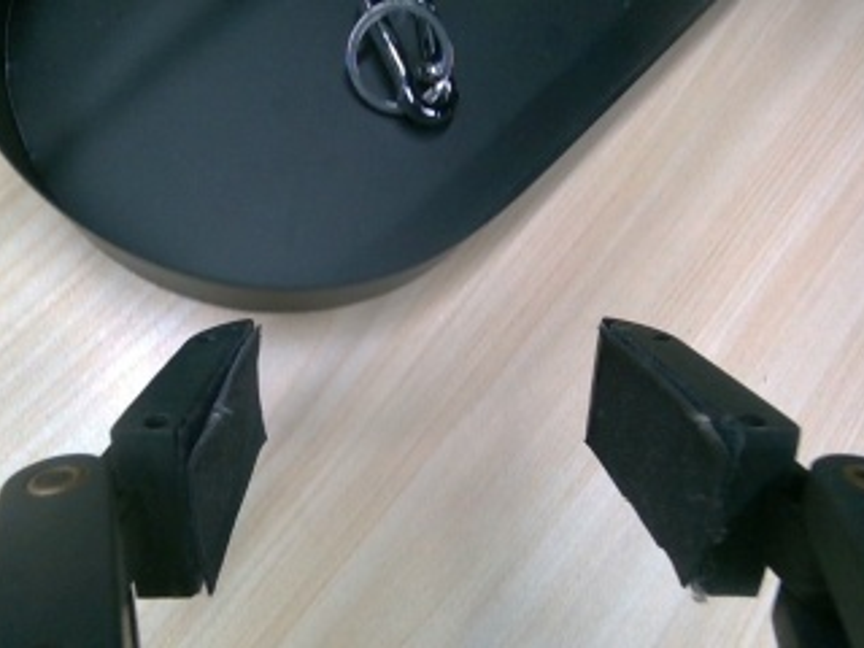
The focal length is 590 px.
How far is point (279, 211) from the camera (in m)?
0.165
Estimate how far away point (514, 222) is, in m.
0.176
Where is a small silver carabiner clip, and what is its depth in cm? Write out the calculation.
Pixel: (419, 74)
Edge pixels: (346, 63), (452, 63)
Apparent size = 452 - 346 = 106 px
Real size ≈ 3.1 cm
Depth = focal length × real size / apparent size = 590 × 3.1 / 106 = 17.3 cm
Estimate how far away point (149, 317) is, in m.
0.154
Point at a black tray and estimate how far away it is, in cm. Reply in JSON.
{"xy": [174, 114], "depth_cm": 16.5}
